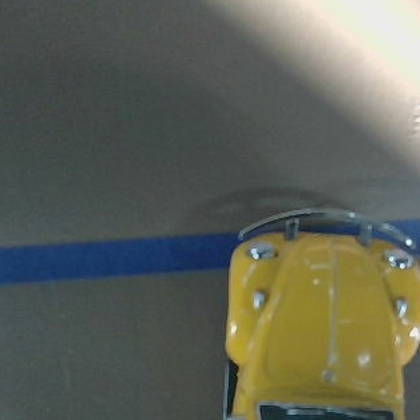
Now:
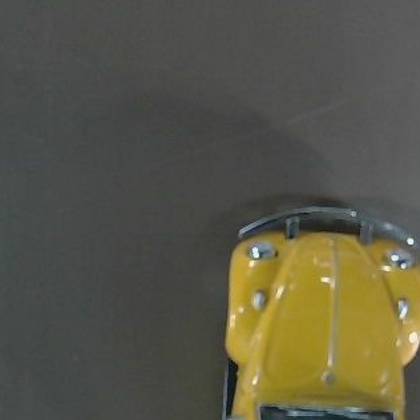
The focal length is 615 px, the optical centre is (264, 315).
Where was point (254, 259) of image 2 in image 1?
moved
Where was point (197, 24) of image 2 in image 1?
[184, 352]
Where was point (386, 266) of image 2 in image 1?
moved
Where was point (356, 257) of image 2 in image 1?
moved
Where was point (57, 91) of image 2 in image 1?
[78, 417]
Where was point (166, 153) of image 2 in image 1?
out of view
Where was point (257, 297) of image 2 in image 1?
moved
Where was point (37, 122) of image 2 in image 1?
out of view
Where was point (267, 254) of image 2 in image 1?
moved
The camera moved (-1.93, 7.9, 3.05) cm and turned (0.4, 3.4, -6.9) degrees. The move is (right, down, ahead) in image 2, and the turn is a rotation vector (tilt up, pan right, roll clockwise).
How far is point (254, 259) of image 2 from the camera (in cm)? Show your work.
Match in image 1: it moved, so can't triangulate
Depth by eye ≈ 14.6 cm
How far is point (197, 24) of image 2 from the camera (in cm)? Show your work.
Match in image 1: (184, 352)
Lens distortion: small
Corrected for the turn = (184, 352) rotated by (-0.4, -3.4, 6.9) degrees = (142, 344)
Shift in y = 344 − 24 = 320 px
Pixels from centre = 344 − 315 = 29 px
Depth = (focal length × move down − pixels from centre × move ahead) ÷ shift = (615 × 7.9 − 29 × 3.05) ÷ 320 = (4858.5 − 88.45) ÷ 320 = 4770.05 ÷ 320 = 14.9 cm
